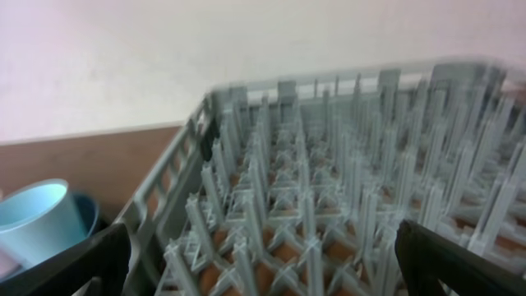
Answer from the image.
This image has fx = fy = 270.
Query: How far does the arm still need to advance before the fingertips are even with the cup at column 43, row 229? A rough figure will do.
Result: approx. 13 centimetres
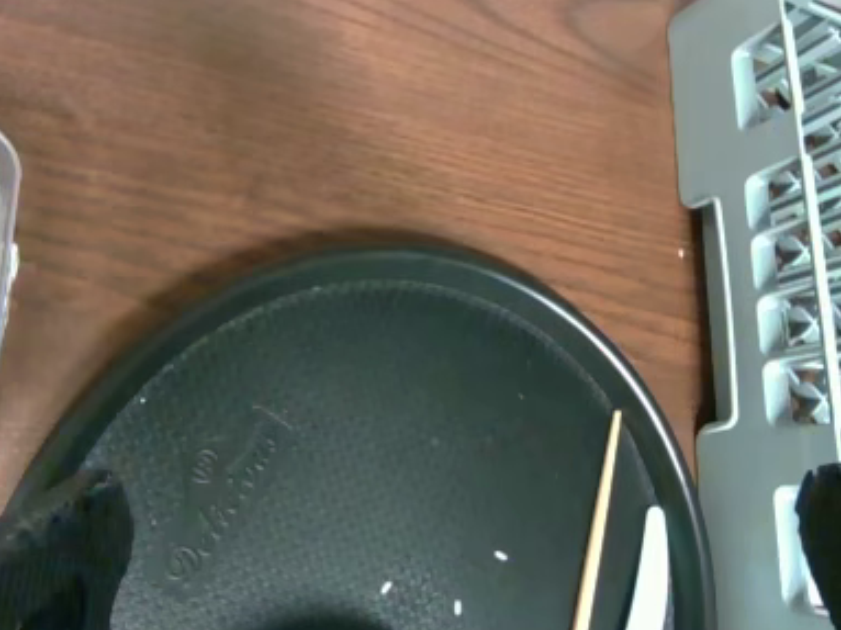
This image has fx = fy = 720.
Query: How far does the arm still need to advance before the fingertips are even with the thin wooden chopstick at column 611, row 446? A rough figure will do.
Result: approx. 26 centimetres
